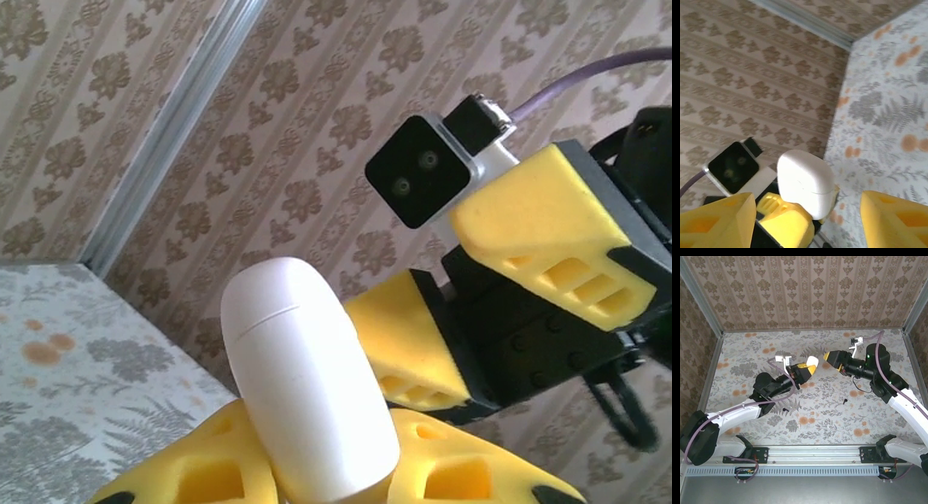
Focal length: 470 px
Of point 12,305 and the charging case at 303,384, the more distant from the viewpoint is point 12,305.
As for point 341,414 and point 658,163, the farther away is point 658,163.
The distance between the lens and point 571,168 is 12.4 centimetres.
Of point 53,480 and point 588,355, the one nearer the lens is point 588,355.
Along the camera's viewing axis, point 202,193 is 78.7 centimetres out.
